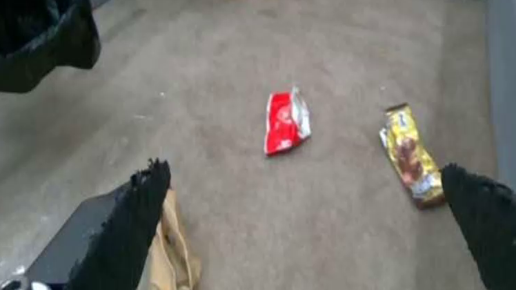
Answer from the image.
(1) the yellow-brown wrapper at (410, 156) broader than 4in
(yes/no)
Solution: No
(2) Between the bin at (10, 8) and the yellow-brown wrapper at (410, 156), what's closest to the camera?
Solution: The bin
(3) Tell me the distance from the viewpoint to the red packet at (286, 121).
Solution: Approximately 73.4cm
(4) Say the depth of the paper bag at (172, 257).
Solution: Approximately 51.1cm
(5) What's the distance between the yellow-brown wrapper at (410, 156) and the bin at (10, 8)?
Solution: Approximately 74.5cm
